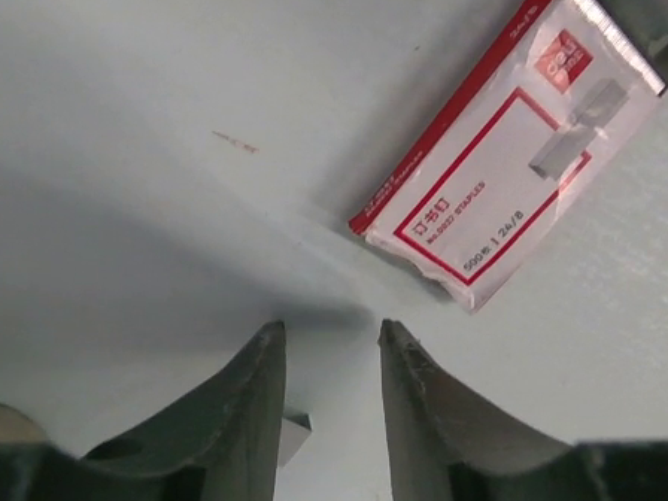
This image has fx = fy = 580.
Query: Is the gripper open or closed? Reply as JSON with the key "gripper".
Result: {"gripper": "open"}
Query: which is nearer, the spot at pixel column 349, row 252 or the spot at pixel column 257, row 497
Result: the spot at pixel column 257, row 497
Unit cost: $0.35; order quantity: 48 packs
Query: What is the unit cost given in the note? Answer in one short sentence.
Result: The unit cost is $0.35.
Query: Report the depth value at the box at column 501, row 175. Give it in mm.
Result: about 131 mm
Query: I need the actual distance from the spot at pixel column 349, row 252 to the box at column 501, row 175, not the on-screen one. Give it in mm.
Result: about 41 mm
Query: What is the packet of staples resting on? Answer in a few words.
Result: A pale grey surface
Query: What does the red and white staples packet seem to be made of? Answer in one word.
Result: Cardboard
